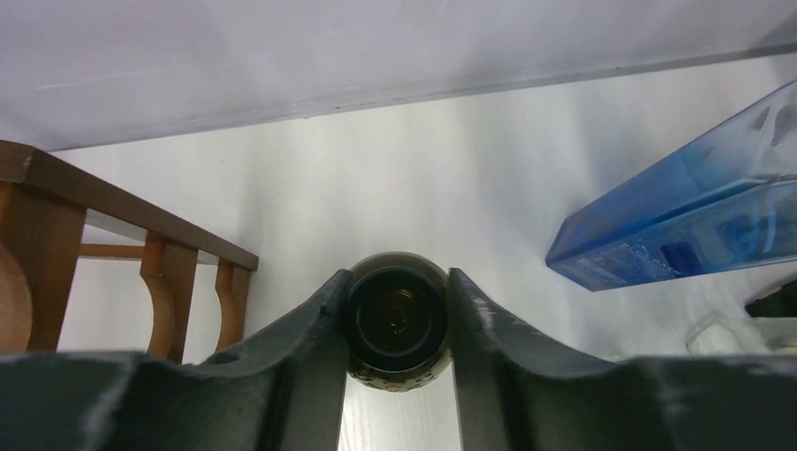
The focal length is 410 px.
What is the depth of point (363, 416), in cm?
37.5
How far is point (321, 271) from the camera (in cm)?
40.5
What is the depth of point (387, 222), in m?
0.42
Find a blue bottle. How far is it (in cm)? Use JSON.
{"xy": [698, 218], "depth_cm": 20.9}
